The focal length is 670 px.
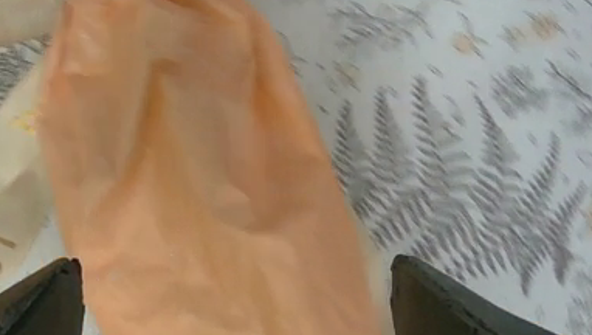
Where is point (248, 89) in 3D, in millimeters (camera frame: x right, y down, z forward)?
(-17, -28, 240)

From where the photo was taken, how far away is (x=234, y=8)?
244 mm

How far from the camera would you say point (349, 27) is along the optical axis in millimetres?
316

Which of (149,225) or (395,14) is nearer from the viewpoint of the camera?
(149,225)

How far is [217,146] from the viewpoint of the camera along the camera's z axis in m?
0.229

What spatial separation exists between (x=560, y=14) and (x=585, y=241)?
11.0cm

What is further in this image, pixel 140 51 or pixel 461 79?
pixel 461 79

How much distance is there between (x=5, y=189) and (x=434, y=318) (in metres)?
0.224

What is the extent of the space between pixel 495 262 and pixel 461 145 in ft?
0.191

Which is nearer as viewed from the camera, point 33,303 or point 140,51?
point 33,303

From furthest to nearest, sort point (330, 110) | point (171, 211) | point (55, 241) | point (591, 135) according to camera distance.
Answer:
1. point (591, 135)
2. point (330, 110)
3. point (55, 241)
4. point (171, 211)

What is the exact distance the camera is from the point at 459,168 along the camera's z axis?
324 millimetres

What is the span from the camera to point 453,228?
0.322 metres

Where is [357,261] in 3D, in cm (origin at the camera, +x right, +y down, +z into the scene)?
(2.2, 3.5, 24.9)

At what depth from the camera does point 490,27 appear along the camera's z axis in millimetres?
329

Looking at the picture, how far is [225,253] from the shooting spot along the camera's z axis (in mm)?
228

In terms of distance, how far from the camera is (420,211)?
12.58 inches

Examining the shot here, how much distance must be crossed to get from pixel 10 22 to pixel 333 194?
16.2 centimetres

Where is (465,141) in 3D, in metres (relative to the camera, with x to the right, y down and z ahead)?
(0.079, -0.012, 0.325)

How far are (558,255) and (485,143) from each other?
2.55 inches

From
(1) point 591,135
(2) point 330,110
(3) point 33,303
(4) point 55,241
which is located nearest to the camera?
(3) point 33,303

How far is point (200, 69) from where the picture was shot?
235mm

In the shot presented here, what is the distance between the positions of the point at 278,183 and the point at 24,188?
0.122 meters
